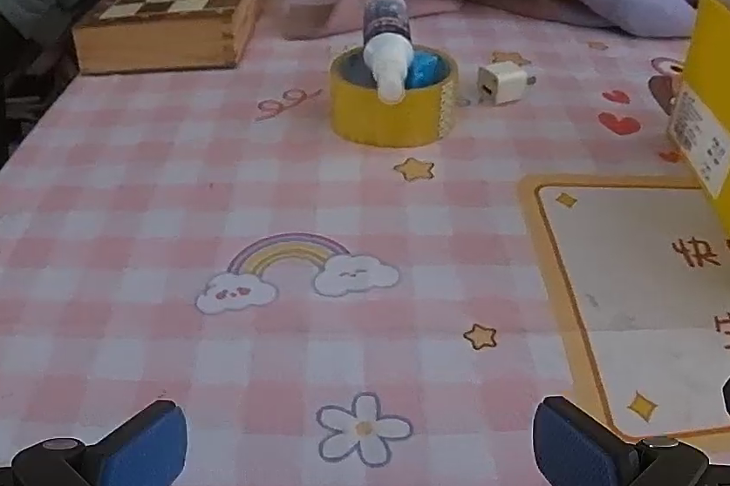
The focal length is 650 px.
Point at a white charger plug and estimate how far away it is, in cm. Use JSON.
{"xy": [501, 84], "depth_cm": 47.3}
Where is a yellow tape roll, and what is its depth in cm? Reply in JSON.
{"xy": [393, 104], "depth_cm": 41.6}
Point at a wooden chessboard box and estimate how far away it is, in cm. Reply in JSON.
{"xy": [165, 22], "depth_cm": 50.5}
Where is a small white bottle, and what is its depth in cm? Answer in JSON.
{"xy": [387, 50], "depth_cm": 41.0}
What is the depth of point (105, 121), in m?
0.470
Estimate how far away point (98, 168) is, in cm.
42.2
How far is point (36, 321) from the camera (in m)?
0.314
